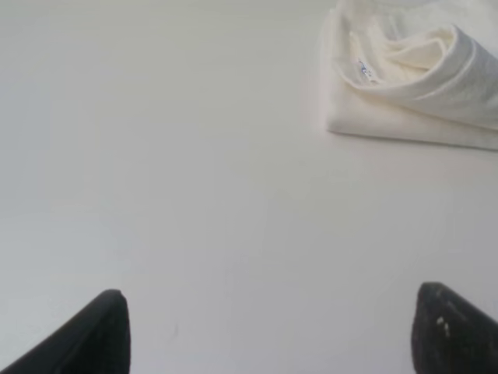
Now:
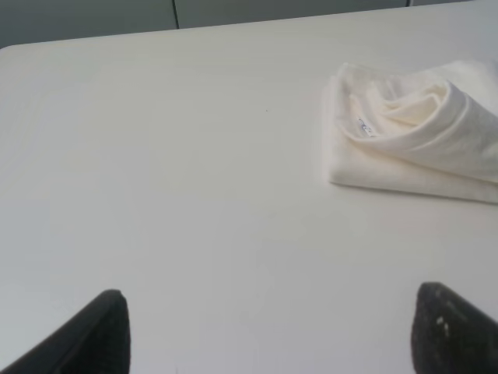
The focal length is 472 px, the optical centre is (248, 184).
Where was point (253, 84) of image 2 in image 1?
[246, 20]
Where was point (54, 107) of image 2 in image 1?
[35, 52]
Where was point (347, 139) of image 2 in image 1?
[346, 84]
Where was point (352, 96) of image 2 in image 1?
[351, 33]
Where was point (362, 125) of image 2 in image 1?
[362, 68]
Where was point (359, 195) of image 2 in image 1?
[357, 144]
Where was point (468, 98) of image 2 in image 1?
[475, 45]
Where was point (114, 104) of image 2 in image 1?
[99, 46]
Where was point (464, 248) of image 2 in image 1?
[463, 199]
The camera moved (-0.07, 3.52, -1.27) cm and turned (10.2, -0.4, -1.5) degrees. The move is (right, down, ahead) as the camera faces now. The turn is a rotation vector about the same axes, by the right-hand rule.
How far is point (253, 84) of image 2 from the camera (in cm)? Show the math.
Same point in image 1: (246, 20)
Lens distortion: small
With the camera's turn undone = (246, 20) rotated by (-10.2, 0.4, 1.5) degrees = (252, 110)
Shift in y = 110 - 84 = 26 px
Pixels from centre = 110 - 184 = -74 px
Depth = (focal length · move down - pixels from centre · move ahead) / shift = (472 · 3.52 - (-74) · (-1.27)) / 26 = (1661.44 - 93.98) / 26 = 1567.46 / 26 = 60.3 cm
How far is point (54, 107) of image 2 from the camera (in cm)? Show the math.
Same point in image 1: (35, 52)
Lens distortion: small
With the camera's turn undone = (35, 52) rotated by (-10.2, 0.4, 1.5) degrees = (48, 134)
Shift in y = 134 - 107 = 27 px
Pixels from centre = 134 - 184 = -50 px
Depth = (focal length · move down - pixels from centre · move ahead) / shift = (472 · 3.52 - (-50) · (-1.27)) / 27 = (1661.44 - 63.5) / 27 = 1597.94 / 27 = 59.2 cm
